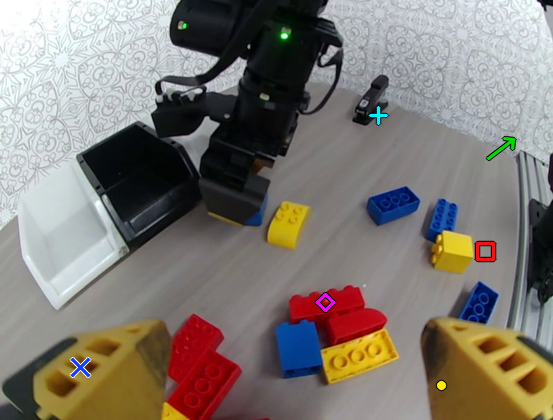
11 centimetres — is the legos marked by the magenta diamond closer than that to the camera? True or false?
False

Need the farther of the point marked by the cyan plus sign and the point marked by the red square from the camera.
The point marked by the cyan plus sign

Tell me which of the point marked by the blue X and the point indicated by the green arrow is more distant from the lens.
The point indicated by the green arrow

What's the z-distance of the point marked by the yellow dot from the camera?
Roughly 7.0 centimetres

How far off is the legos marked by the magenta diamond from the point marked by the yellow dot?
Roughly 16.3 centimetres

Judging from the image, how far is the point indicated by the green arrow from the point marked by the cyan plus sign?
Roughly 35.2 centimetres

